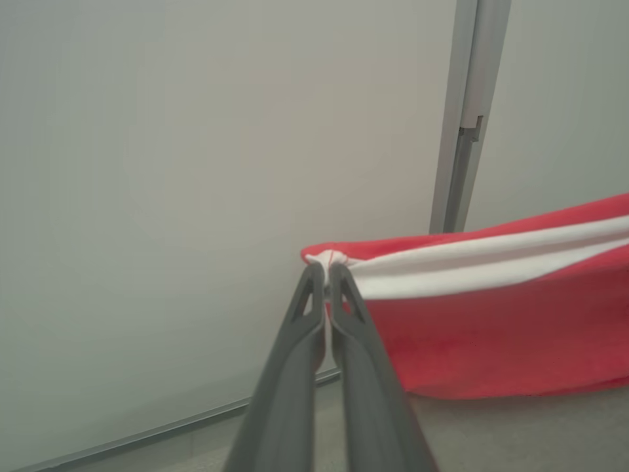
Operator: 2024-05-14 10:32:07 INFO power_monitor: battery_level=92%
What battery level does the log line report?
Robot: 92%
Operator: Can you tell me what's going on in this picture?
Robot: A gripper with two grey fingers is at the edge of a piece of red fabric with a white stripe, in front of pale panels with a metal strip between them.
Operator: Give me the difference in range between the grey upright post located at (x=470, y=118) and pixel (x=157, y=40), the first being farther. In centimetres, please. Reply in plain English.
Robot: Subtracting the depth of pixel (x=157, y=40) from that of the grey upright post located at (x=470, y=118) gives 12 cm.
